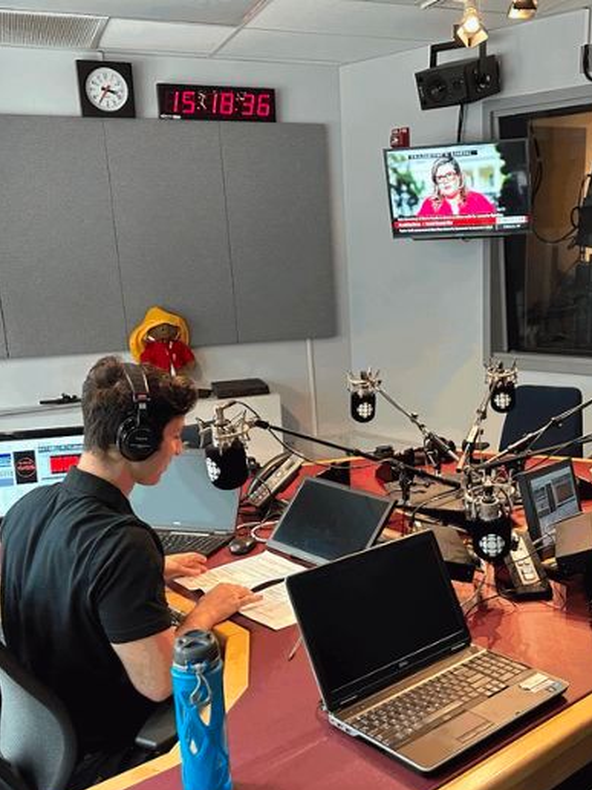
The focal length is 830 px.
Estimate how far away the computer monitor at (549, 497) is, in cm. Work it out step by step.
Edges: (533, 468), (551, 543)
Physical size parallel to the image plane ≈ 19.6 cm
Apparent size = sqrt((551 - 533)^2 + (543 - 468)^2) = 77 px
Distance = focal length * physical size / apparent size = 830 * 19.6 / 77 = 211.3 cm
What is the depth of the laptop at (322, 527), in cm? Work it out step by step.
Edges: (288, 505), (377, 543)
Physical size parallel to the image plane ≈ 25.7 cm
Apparent size = sqrt((377 - 288)^2 + (543 - 505)^2) = 97 px
Distance = focal length * physical size / apparent size = 830 * 25.7 / 97 = 219.9 cm
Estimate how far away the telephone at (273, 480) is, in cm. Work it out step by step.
Edges: (298, 454), (244, 507)
Physical size parallel to the image plane ≈ 24.2 cm
Apparent size = sqrt((298 - 244)^2 + (507 - 454)^2) = 76 px
Distance = focal length * physical size / apparent size = 830 * 24.2 / 76 = 264.3 cm
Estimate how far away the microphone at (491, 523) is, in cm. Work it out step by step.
Edges: (485, 475), (492, 564)
Physical size parallel to the image plane ≈ 17.4 cm
Apparent size = sqrt((492 - 485)^2 + (564 - 475)^2) = 89 px
Distance = focal length * physical size / apparent size = 830 * 17.4 / 89 = 162.3 cm
